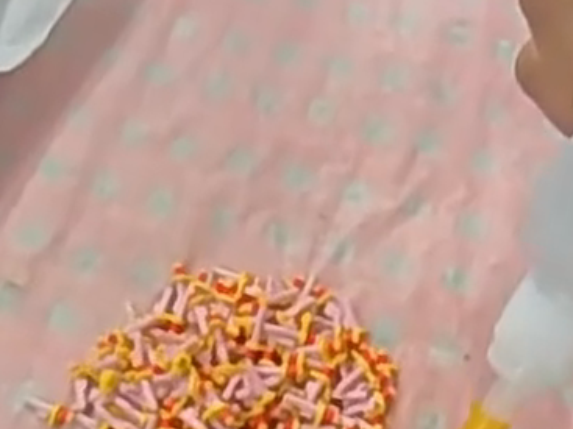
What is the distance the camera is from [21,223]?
1.141ft

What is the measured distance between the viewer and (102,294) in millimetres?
337

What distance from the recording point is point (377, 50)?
381mm

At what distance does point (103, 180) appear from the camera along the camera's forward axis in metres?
0.356

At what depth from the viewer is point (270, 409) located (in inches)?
12.22

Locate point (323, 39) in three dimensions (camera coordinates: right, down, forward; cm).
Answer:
(1.3, -6.0, 38.4)

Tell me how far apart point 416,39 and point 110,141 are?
0.357 ft

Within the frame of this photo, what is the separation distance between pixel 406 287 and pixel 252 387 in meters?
0.055

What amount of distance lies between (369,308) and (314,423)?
39 mm

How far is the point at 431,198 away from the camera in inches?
13.79

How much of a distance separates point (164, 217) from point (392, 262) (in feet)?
0.236

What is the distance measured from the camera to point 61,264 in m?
0.342

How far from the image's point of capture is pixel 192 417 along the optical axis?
0.305 metres

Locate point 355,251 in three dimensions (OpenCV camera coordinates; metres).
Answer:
(0.021, 0.011, 0.338)

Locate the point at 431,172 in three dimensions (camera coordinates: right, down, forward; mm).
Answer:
(47, -14, 355)

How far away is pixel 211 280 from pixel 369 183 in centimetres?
6.0

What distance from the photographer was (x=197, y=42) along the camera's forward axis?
38.5cm
